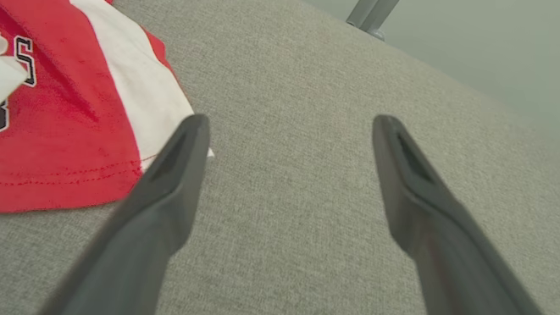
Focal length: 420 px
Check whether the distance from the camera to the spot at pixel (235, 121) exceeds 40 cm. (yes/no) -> No.
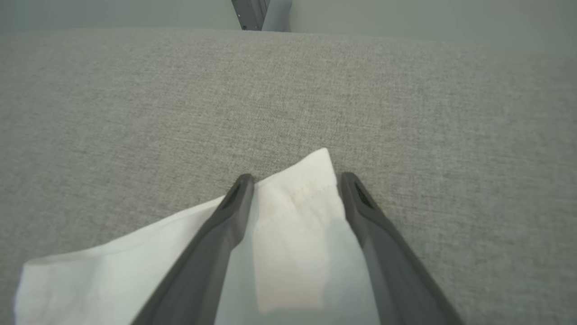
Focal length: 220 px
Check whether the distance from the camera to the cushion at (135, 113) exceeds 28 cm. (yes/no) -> No.
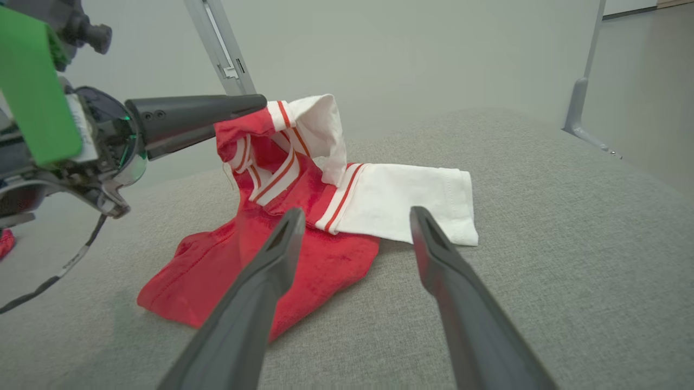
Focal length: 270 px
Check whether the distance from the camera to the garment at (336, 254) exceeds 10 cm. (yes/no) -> Yes.
